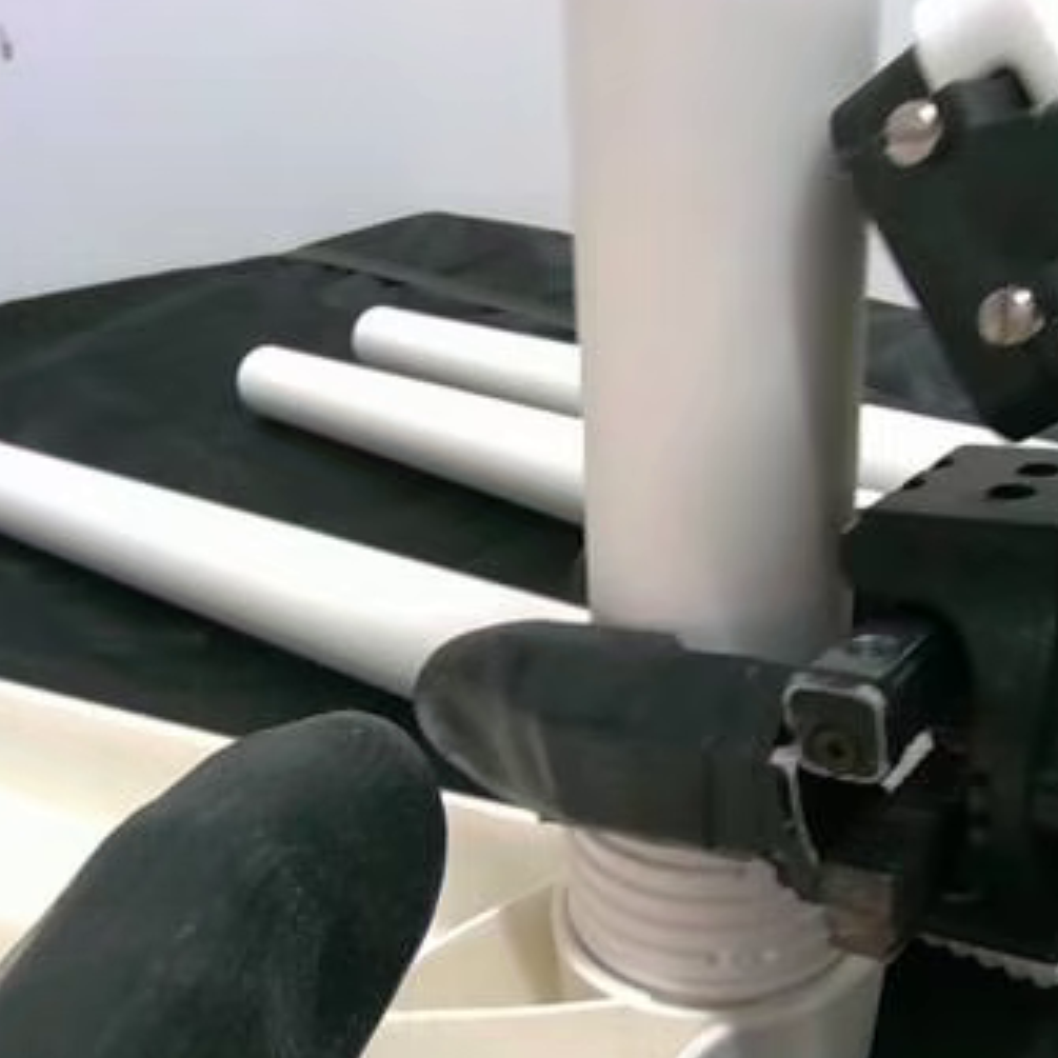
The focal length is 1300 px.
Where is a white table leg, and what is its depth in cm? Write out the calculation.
Pixel: (712, 279)
Edge pixels: (576, 293), (860, 293)
Size in the image = 860 − 576 = 284 px
Actual size ≈ 3.6 cm
Depth = focal length × actual size ÷ size in the image = 1300 × 3.6 ÷ 284 = 16.5 cm
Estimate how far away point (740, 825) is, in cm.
16.6
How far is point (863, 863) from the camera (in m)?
0.162
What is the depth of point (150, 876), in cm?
6.9
